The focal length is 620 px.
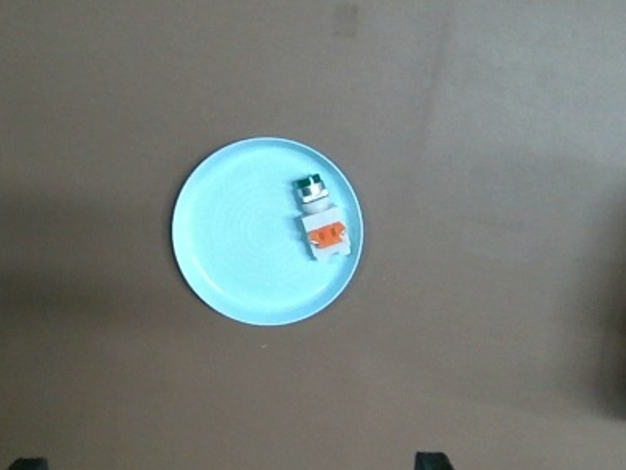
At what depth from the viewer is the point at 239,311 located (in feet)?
2.01

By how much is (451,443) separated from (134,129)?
1.498ft

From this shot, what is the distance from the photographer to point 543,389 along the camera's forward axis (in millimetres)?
648

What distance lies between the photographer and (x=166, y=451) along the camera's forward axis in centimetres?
64.8

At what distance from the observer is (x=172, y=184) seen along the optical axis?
1.963 ft

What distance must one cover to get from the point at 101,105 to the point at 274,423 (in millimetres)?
366

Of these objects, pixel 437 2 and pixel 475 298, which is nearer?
pixel 437 2

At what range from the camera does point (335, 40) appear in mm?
581

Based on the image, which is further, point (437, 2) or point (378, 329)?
point (378, 329)

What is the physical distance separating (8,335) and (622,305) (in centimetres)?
62.6

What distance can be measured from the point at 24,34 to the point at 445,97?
0.40m

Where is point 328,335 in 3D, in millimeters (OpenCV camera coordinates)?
(15, 102, 631)

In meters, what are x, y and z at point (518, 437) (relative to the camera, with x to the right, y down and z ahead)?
(0.214, 0.212, 0.656)

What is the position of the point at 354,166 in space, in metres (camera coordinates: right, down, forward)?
(0.039, -0.066, 0.602)

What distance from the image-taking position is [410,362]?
63.9 centimetres

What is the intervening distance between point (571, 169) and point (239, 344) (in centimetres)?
36.9

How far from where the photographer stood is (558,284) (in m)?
0.63

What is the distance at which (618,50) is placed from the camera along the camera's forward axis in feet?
1.94

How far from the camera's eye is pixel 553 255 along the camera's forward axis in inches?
24.55

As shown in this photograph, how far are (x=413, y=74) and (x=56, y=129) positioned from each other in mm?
347
